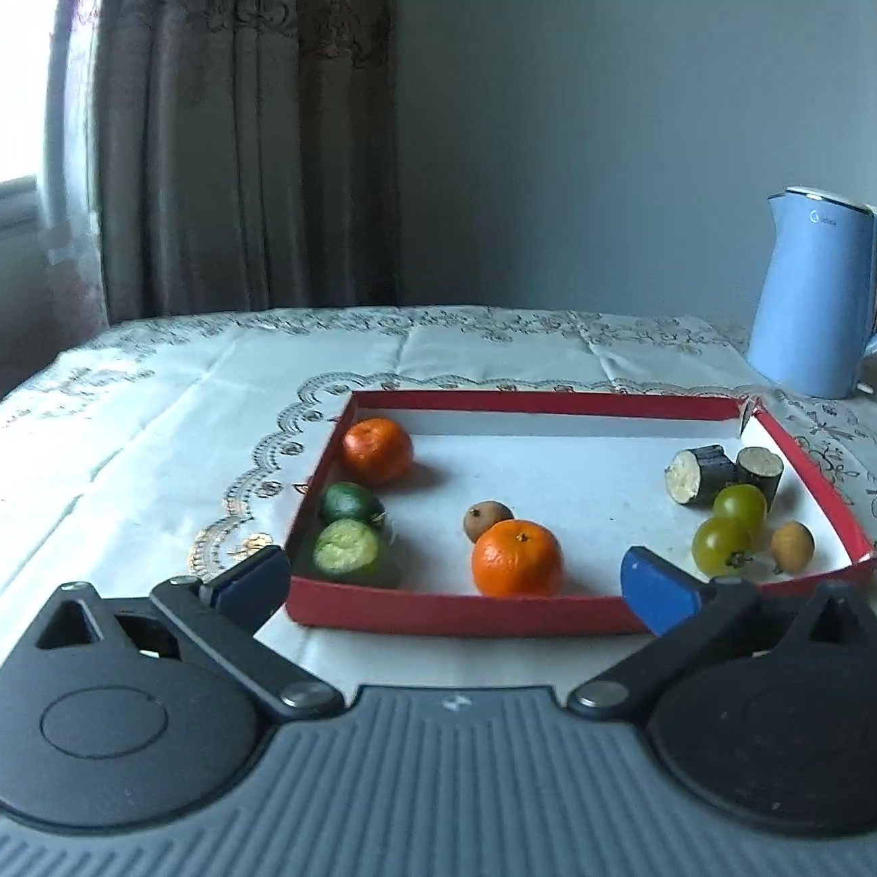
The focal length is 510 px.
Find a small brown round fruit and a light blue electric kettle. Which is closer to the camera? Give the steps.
Small brown round fruit: at (483, 510), depth ≈ 26.0 cm
Light blue electric kettle: at (813, 339), depth ≈ 45.0 cm
Compare the depths: 26.0 < 45.0
Closer: small brown round fruit
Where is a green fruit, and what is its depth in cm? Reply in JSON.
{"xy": [344, 500], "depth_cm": 25.2}
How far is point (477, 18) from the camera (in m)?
0.969
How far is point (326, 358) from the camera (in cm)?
50.2
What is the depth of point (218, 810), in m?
0.037
